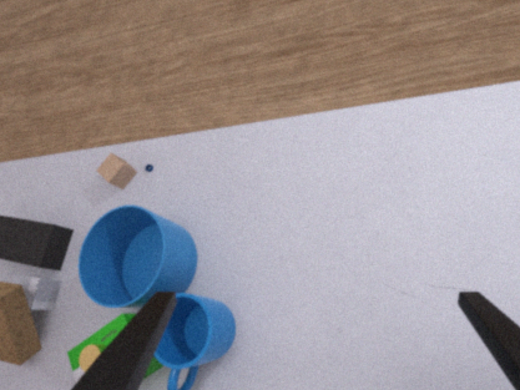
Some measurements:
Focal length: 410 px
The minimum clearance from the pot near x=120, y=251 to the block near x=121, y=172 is 7.1 centimeters.
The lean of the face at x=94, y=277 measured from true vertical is 2°.
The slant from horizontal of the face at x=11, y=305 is 90°.
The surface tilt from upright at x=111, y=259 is 2°.
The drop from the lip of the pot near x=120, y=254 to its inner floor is 7.1 centimeters.
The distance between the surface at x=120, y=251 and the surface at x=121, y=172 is 10.6 centimeters.
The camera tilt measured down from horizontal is 63°.
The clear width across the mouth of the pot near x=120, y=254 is 10.9 centimeters.
